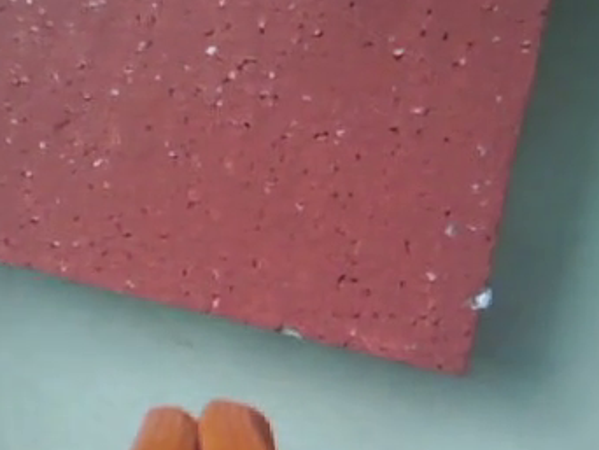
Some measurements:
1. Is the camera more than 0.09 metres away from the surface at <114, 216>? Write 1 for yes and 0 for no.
1
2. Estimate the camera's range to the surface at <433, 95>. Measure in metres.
0.197 metres
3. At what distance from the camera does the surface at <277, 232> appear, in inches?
7.9 inches
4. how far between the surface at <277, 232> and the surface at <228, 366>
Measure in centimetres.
6.5 centimetres
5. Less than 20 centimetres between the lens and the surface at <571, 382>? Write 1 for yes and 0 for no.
0
